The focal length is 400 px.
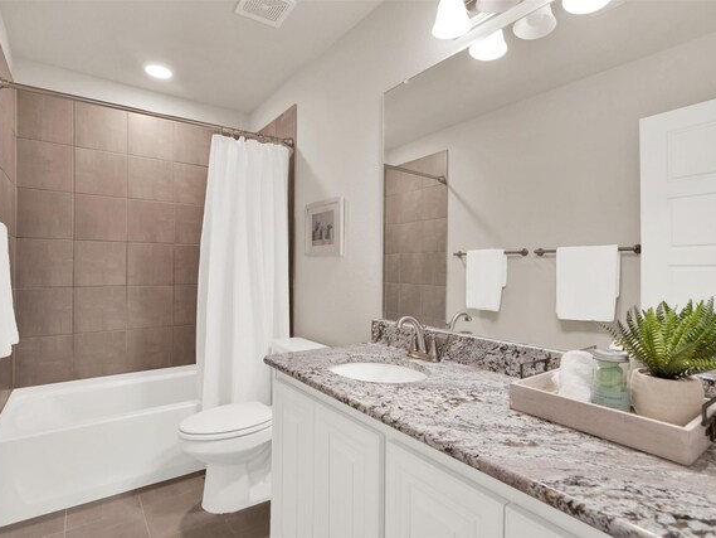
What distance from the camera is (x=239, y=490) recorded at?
2.02 metres

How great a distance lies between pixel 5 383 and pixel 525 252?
2.85 meters

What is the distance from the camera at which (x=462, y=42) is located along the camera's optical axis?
5.07ft

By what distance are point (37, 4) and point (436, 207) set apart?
7.37 ft

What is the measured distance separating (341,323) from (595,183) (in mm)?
1440

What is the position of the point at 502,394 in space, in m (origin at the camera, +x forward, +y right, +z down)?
(1.10, 0.40, 0.35)

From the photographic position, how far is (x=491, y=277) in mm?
1433

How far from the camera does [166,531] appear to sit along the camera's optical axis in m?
1.88

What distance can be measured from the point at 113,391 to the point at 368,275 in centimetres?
198

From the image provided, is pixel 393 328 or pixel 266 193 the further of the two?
pixel 266 193

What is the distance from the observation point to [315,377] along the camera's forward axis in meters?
1.29

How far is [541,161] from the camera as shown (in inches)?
50.2

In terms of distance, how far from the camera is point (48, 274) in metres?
2.62

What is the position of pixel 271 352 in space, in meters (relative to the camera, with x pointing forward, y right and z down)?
(2.38, -0.52, 0.49)

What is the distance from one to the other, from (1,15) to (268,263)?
6.15 feet

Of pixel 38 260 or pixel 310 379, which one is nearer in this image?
pixel 310 379

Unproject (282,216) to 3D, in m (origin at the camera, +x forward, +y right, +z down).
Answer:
(2.50, -0.47, -0.33)

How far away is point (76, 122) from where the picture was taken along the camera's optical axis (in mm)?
2710

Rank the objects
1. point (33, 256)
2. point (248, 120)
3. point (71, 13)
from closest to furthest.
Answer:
point (71, 13), point (33, 256), point (248, 120)

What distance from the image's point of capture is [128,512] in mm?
2030

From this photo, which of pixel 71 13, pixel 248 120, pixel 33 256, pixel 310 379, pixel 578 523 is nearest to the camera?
pixel 578 523

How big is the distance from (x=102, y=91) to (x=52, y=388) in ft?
6.65
